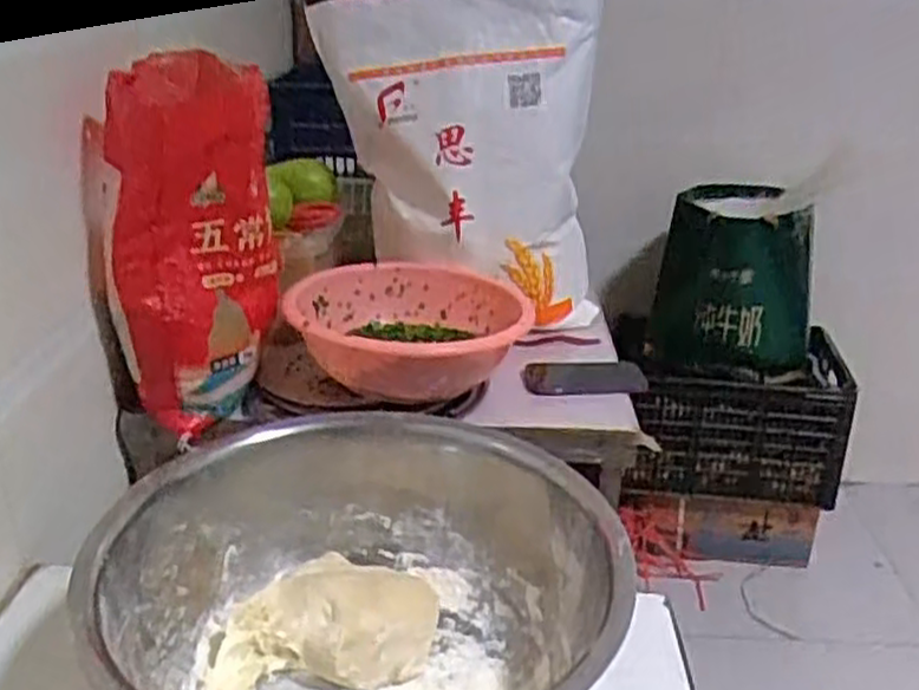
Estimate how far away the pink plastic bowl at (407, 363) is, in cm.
110.0
